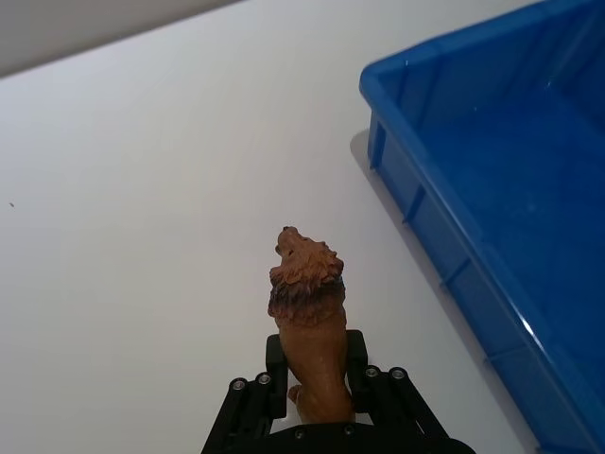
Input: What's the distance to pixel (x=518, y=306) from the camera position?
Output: 14 cm
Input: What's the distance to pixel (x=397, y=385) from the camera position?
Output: 15 cm
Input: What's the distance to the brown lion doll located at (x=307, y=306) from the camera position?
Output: 15 cm
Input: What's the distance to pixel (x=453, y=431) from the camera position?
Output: 20 cm
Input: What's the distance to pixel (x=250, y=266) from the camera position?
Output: 23 cm
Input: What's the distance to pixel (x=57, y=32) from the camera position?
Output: 30 cm
